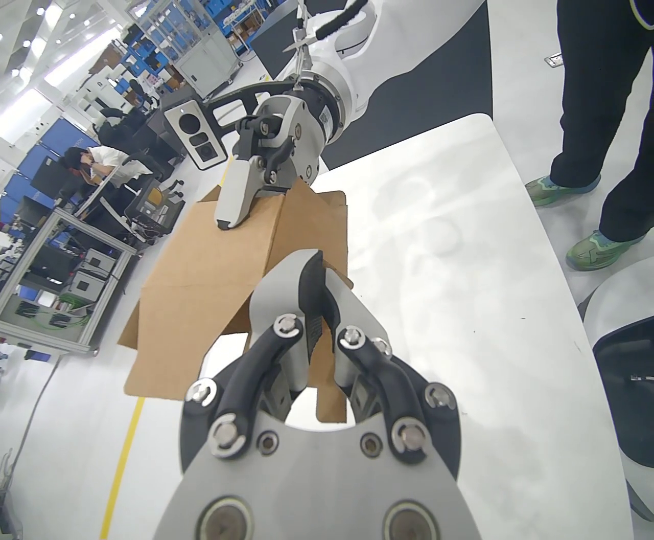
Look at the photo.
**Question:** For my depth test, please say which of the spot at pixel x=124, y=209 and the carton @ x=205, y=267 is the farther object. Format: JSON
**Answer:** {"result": "spot at pixel x=124, y=209"}

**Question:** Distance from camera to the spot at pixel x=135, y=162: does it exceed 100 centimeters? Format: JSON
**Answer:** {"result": true}

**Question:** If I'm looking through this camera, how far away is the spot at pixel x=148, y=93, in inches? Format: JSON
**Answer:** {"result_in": 151.0}

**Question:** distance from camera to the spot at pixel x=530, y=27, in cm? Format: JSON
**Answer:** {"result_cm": 141.0}

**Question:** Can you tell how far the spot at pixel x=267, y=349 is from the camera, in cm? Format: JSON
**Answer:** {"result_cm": 8.3}

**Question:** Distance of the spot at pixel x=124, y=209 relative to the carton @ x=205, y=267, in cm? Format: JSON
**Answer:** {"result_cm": 326.1}

